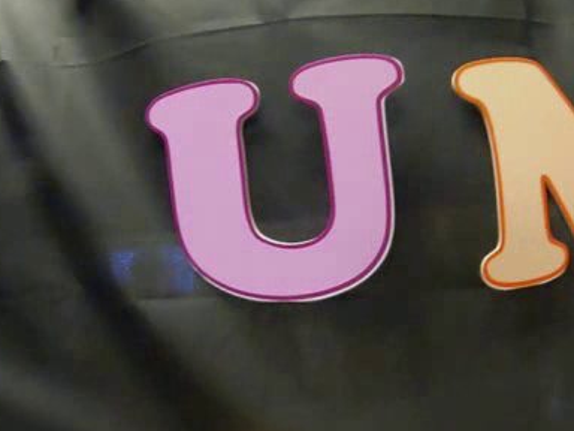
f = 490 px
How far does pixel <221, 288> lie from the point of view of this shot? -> 59.6 centimetres.
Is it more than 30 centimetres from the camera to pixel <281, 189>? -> Yes.
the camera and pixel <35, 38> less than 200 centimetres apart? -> Yes.
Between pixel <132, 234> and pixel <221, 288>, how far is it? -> 15.0 centimetres.
